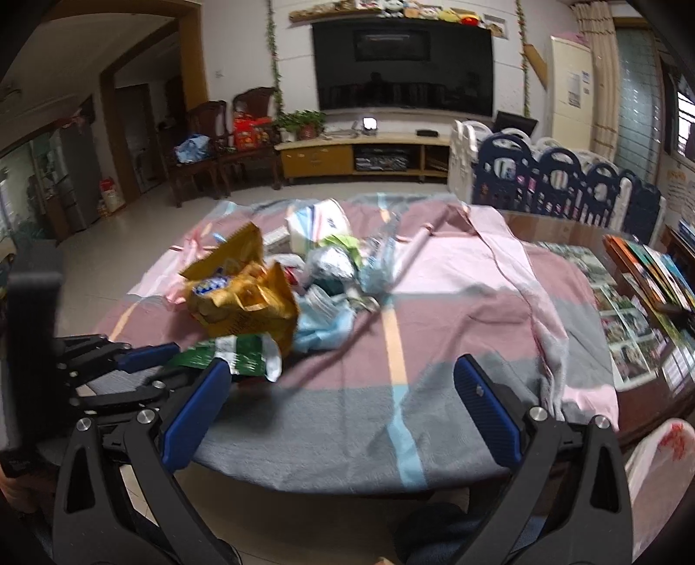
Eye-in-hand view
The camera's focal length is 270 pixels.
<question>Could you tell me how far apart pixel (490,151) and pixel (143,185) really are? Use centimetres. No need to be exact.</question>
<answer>464 cm</answer>
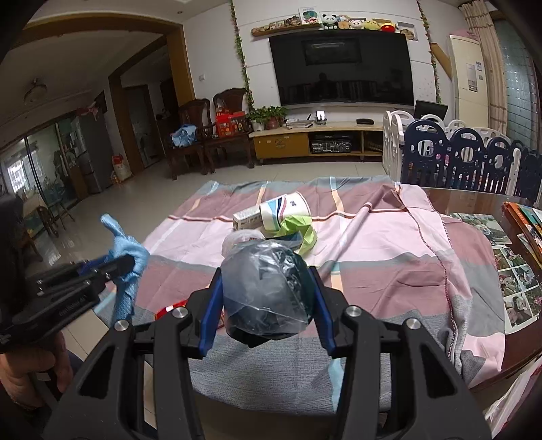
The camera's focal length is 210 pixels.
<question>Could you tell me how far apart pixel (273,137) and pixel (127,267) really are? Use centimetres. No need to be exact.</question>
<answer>219 cm</answer>
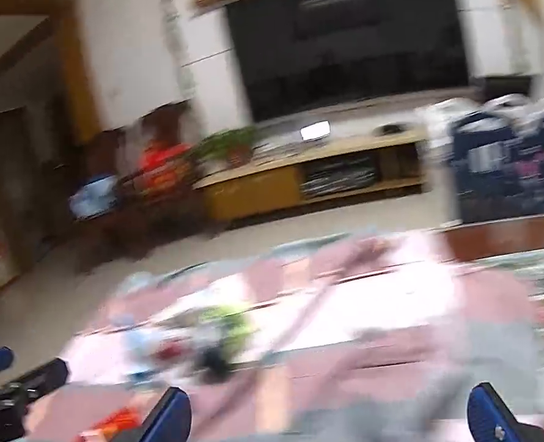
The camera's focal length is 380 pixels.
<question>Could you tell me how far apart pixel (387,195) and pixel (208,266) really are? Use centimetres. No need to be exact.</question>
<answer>187 cm</answer>
